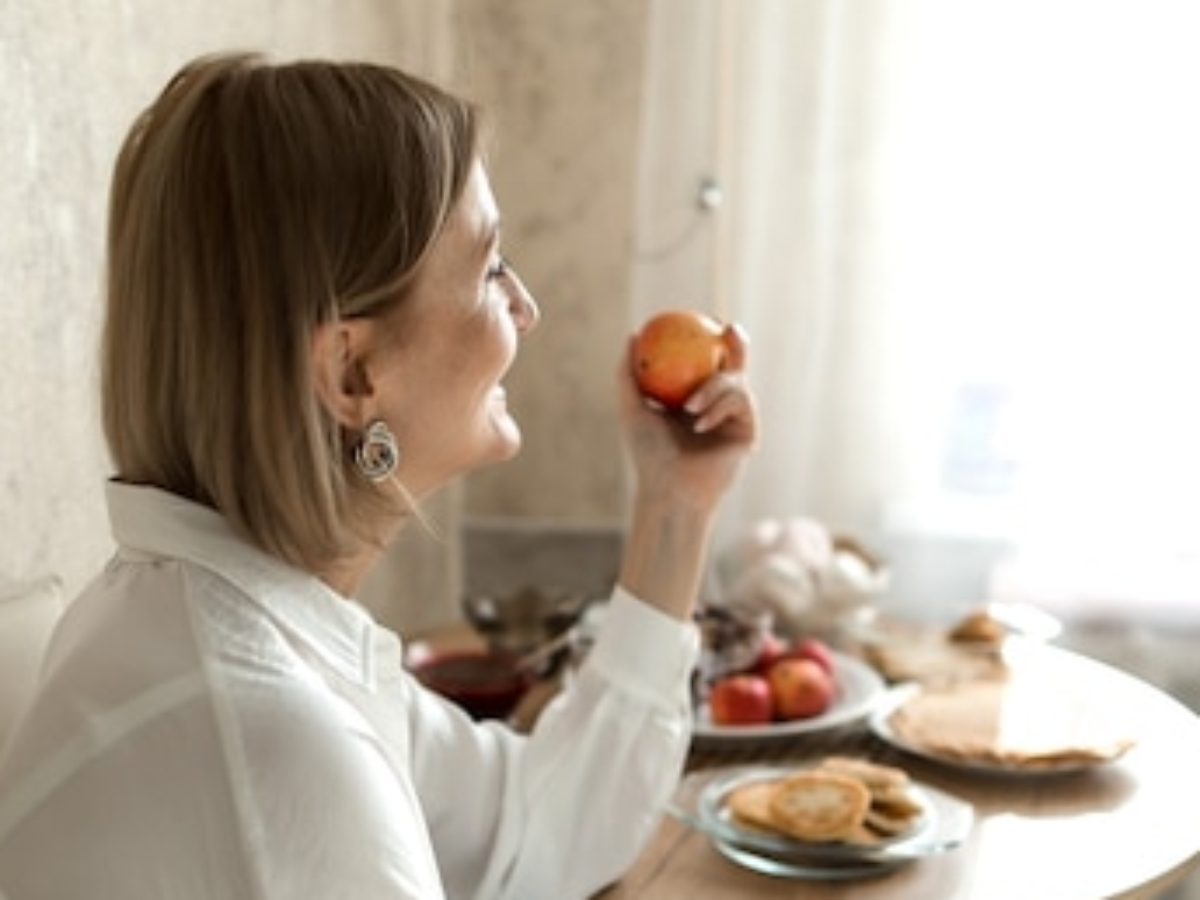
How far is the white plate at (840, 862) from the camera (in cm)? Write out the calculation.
Opposite edges: (672, 812), (970, 833)
Real size ≈ 22.8 cm
Size in the image = √((970 − 672)² + (833 − 812)²) = 299 px
Focal length ≈ 1570 px
Depth = focal length × real size / size in the image = 1570 × 22.8 / 299 = 119.7 cm
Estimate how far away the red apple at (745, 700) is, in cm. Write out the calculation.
Opposite edges: (707, 700), (774, 700)
Real size ≈ 6.2 cm
Size in the image = 774 − 707 = 67 px
Depth = focal length × real size / size in the image = 1570 × 6.2 / 67 = 145.3 cm
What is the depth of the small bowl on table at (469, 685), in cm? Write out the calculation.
Opposite edges: (417, 681), (526, 674)
Real size ≈ 10.8 cm
Size in the image = √((526 − 417)² + (681 − 674)²) = 109 px
Depth = focal length × real size / size in the image = 1570 × 10.8 / 109 = 155.6 cm
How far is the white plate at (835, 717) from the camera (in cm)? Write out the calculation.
Opposite edges: (693, 736), (882, 677)
Real size ≈ 18.4 cm
Size in the image = √((882 − 693)² + (736 − 677)²) = 198 px
Depth = focal length × real size / size in the image = 1570 × 18.4 / 198 = 145.9 cm
